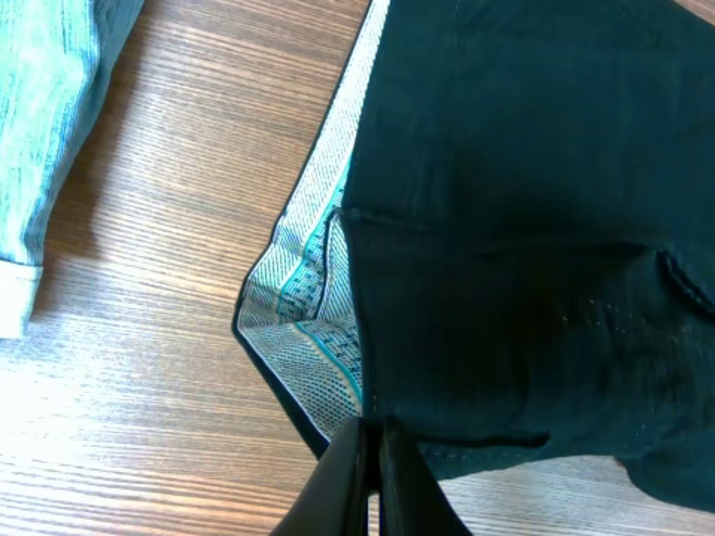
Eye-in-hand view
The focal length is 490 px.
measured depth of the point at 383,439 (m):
0.081
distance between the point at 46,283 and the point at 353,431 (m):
0.245
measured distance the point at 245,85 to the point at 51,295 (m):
0.154
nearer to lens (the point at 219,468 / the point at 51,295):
point at 51,295
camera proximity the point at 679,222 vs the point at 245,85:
point at 245,85
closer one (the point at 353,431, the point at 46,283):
point at 353,431
